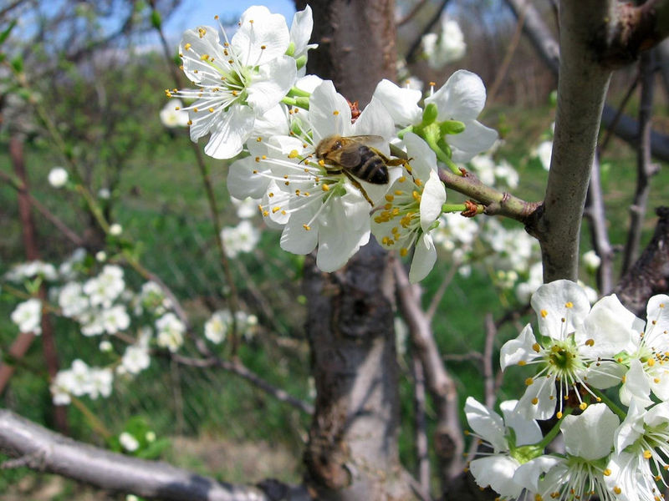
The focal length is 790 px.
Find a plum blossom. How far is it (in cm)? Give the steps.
Position in the image: (237, 76)
Edges: (196, 139), (278, 14)
Size in pixels = sqrt((278 - 196)**2 + (139 - 14)**2) = 149 px
Actual size ~ 2.5 cm
Depth = focal length * actual size / size in pixels = 790 * 2.5 / 149 = 13.3 cm
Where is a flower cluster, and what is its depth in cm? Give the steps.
Position in the image: (327, 142)
Edges: (184, 69), (462, 210)
Size in pixels = sqrt((462 - 184)**2 + (210 - 69)**2) = 312 px
Actual size ~ 4.8 cm
Depth = focal length * actual size / size in pixels = 790 * 4.8 / 312 = 12.2 cm
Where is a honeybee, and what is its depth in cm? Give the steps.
Position in the image: (356, 157)
Edges: (317, 144), (404, 162)
Size in pixels = sqrt((404 - 317)**2 + (162 - 144)**2) = 89 px
Actual size ~ 1.3 cm
Depth = focal length * actual size / size in pixels = 790 * 1.3 / 89 = 11.5 cm
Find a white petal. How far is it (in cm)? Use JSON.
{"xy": [559, 307], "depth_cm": 12.0}
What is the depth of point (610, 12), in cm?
9.0
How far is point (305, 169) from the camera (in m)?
0.126
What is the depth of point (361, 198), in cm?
11.8
